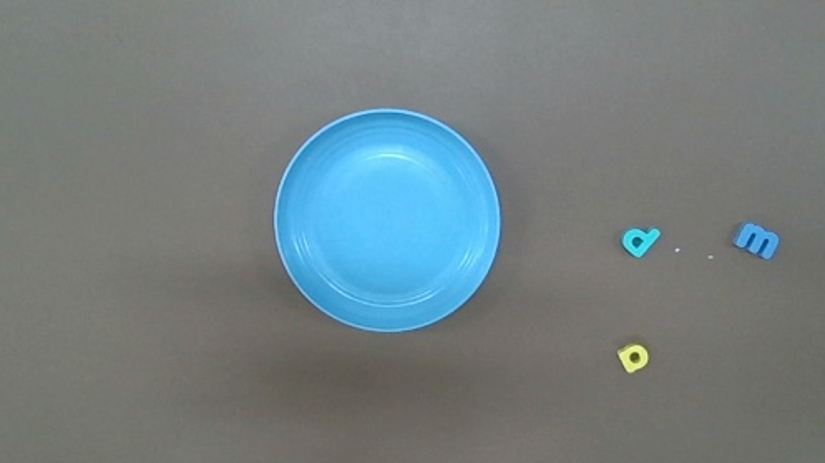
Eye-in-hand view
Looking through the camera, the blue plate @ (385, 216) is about 58.0 centimeters away.
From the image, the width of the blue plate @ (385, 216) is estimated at 19.6 centimeters.
